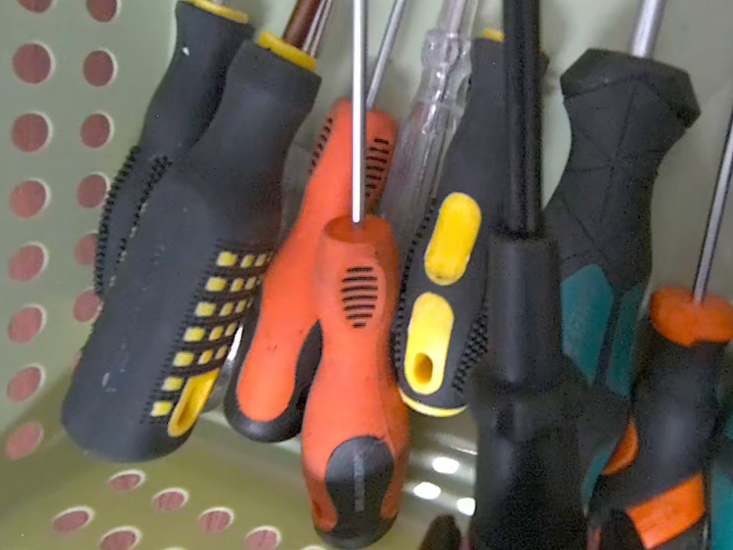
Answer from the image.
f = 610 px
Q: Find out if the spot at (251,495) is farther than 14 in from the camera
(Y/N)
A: N
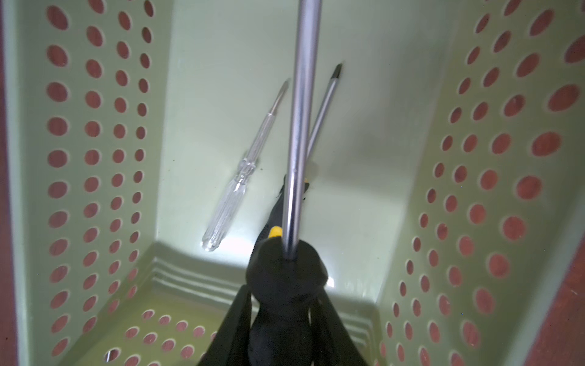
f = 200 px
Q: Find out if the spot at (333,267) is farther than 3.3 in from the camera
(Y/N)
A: Y
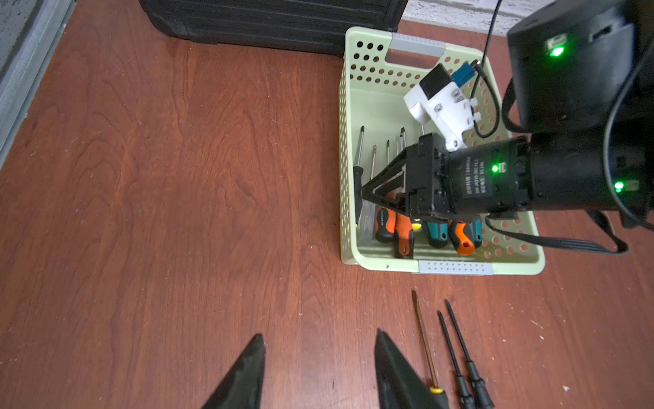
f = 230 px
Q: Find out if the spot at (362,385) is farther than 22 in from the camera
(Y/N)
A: N
